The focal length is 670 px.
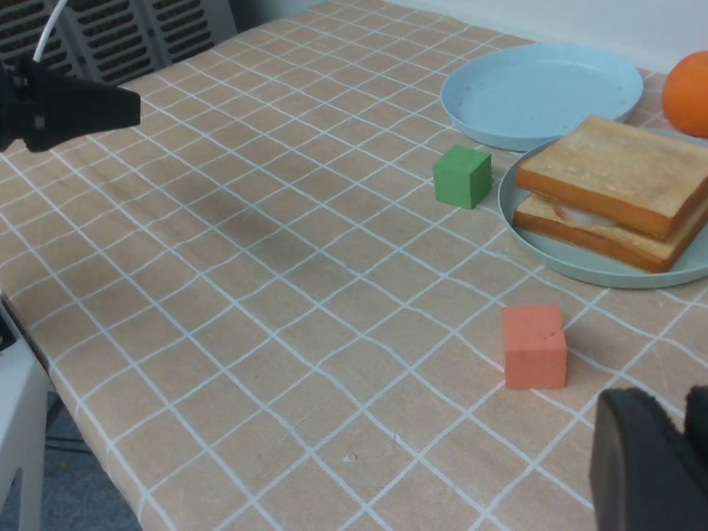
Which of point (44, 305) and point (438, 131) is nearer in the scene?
point (44, 305)

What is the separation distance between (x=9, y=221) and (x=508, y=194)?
447mm

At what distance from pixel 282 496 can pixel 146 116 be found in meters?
0.52

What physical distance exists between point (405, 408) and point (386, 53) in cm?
51.8

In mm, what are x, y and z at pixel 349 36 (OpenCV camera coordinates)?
(-5, -287, 847)

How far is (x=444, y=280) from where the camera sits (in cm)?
47.6

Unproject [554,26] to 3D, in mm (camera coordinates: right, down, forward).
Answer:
(227, -270, 753)

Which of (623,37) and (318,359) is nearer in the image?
(318,359)

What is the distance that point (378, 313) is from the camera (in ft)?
1.51

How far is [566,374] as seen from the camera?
0.40 metres

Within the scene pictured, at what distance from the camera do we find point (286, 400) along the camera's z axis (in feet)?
1.36

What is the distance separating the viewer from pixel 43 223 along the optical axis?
0.62m

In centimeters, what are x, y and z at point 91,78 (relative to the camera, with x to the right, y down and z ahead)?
(-41.0, -29.3, 109.0)

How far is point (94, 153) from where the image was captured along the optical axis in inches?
27.88

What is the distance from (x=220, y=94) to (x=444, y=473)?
551mm

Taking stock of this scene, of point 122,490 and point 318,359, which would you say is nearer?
point 122,490

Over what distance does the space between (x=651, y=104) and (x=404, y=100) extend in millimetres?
240

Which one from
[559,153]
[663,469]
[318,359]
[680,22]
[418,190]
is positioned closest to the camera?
[663,469]

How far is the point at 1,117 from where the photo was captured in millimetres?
412

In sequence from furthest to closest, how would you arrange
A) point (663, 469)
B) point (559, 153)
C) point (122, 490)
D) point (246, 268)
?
point (246, 268)
point (559, 153)
point (122, 490)
point (663, 469)

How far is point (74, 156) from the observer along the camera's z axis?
27.90 inches

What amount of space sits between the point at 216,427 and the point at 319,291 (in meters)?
0.13

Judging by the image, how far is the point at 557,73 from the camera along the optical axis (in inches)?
26.80
